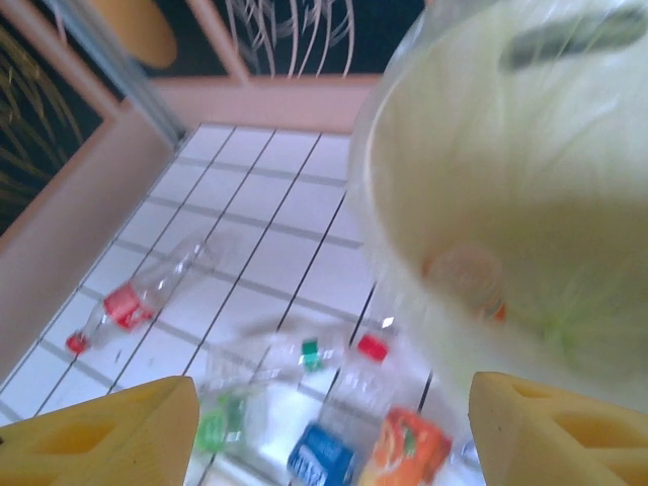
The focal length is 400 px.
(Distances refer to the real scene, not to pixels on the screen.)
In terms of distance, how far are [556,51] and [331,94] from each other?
0.397 meters

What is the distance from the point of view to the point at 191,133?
32.85 inches

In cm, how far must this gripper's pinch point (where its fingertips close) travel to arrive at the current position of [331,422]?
37.8

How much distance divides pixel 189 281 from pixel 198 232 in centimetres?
9.5

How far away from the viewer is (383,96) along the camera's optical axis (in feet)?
0.769

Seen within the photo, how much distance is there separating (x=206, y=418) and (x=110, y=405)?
38.9 centimetres

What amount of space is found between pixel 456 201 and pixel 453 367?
0.734 feet

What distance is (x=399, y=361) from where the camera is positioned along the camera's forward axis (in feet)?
1.470

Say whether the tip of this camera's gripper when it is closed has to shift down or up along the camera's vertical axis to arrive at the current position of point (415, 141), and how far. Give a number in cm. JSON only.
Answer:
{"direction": "up", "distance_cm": 10.6}

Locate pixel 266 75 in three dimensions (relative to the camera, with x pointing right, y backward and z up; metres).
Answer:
(-0.092, -0.643, 0.277)

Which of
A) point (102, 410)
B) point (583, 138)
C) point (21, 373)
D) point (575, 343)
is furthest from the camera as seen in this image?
point (21, 373)

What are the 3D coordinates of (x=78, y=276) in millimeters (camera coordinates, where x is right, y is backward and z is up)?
(-436, -704, -53)

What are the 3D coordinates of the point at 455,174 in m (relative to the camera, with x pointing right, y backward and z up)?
(0.108, -0.327, 0.059)

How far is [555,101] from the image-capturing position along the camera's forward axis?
0.300 m

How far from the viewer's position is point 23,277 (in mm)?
677

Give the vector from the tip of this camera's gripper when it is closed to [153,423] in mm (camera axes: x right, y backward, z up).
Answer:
(-33, 21, 2)

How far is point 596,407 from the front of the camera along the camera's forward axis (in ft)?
0.231

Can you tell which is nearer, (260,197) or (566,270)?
(566,270)

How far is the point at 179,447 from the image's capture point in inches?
3.29

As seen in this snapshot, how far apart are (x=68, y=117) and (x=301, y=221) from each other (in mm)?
470

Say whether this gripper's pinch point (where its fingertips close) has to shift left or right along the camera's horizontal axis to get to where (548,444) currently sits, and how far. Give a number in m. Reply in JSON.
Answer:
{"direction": "right", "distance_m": 0.033}

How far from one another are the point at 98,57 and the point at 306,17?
17.02 inches

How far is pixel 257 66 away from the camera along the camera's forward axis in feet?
2.079

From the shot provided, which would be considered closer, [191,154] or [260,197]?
[260,197]

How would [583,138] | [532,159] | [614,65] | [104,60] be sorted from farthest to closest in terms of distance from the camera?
[104,60], [532,159], [583,138], [614,65]

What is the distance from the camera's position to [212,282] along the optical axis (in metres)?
0.598

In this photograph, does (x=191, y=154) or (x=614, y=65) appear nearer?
(x=614, y=65)
